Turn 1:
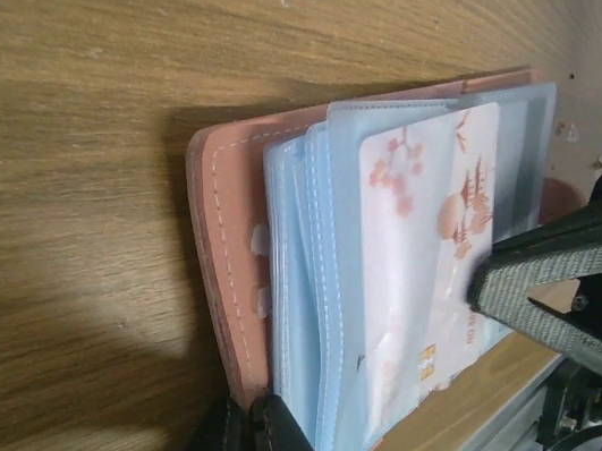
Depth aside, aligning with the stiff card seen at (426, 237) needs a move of 4.8 cm right and 2.8 cm up.
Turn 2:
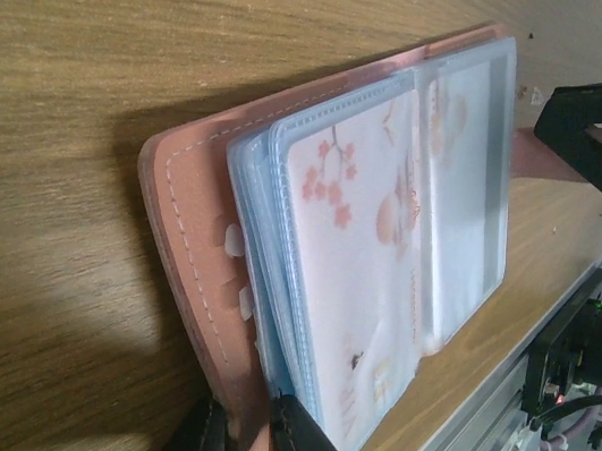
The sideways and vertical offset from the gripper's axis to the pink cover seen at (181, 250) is 1.1 cm left and 4.2 cm up.
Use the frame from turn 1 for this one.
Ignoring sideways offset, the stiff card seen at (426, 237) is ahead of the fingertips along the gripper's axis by 3.8 cm.
